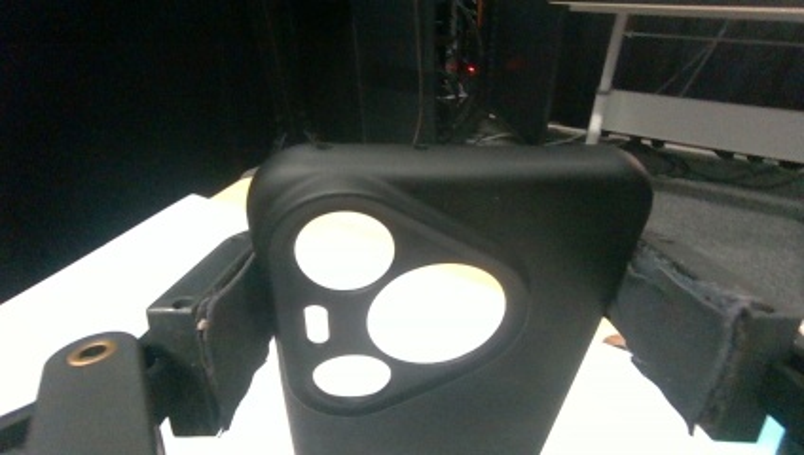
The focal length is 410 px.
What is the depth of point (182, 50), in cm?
112.7
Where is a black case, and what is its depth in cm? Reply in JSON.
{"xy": [526, 213], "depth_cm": 7.6}
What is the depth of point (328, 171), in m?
0.072
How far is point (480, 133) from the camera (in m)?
2.042
